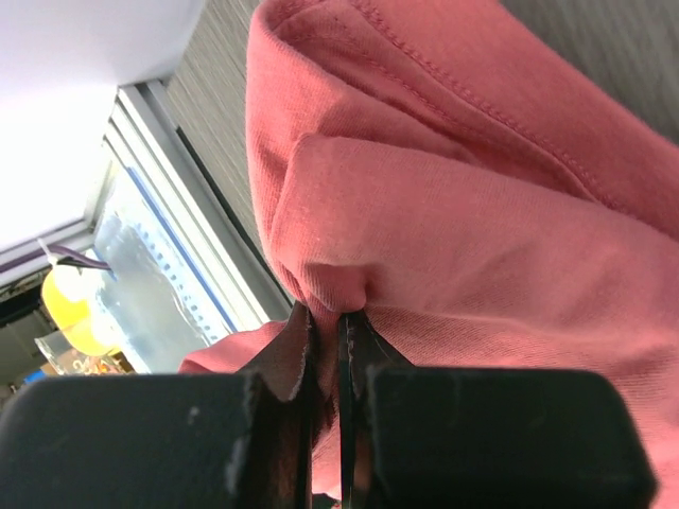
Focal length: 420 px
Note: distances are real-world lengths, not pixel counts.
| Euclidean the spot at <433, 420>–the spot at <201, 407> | 1.8cm. |
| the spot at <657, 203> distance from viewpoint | 11.4cm. |
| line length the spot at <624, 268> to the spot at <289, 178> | 9.9cm. |
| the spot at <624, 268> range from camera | 11.6cm. |
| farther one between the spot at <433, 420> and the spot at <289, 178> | The spot at <289, 178>. |
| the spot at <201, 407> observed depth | 3.2cm. |
